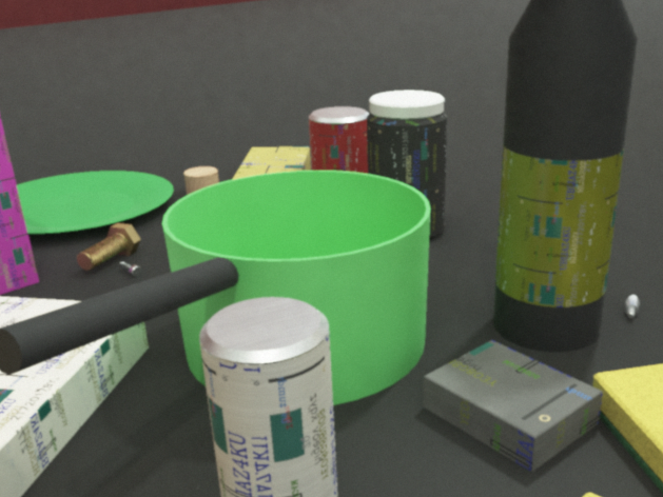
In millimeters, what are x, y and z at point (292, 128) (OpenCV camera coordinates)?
(-68, -210, 1294)

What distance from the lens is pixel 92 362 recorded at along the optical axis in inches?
20.27

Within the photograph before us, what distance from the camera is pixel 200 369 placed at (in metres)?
0.540

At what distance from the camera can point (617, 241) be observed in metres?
0.763

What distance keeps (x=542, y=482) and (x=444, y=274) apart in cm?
30.3

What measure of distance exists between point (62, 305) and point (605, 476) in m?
0.421

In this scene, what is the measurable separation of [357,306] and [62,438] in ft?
0.695

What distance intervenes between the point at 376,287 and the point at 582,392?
151 mm

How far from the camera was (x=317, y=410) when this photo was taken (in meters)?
0.370

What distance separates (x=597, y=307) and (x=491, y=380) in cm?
13.4

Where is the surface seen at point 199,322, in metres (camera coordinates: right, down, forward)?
(-0.092, 0.052, 0.515)

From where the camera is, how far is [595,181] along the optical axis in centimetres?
51.1

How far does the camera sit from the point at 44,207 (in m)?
0.931

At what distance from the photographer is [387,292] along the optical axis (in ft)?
1.633

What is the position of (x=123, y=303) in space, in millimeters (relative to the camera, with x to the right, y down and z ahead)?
(-108, 29, 385)

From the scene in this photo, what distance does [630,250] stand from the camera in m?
0.741

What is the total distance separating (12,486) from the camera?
0.432m
